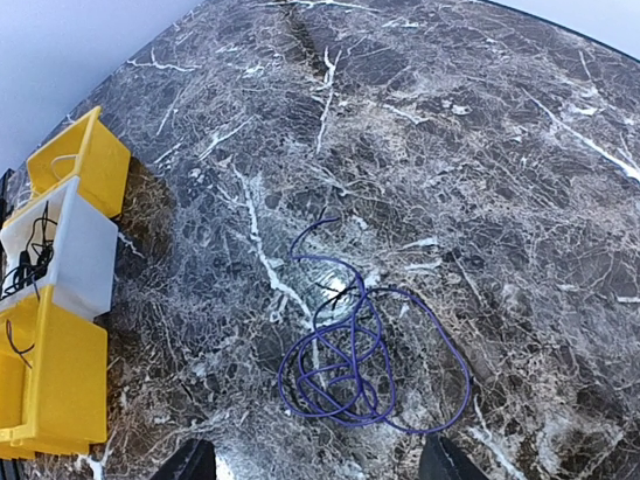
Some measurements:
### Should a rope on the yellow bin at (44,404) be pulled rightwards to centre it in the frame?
yes

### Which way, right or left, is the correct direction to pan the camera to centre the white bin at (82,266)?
left

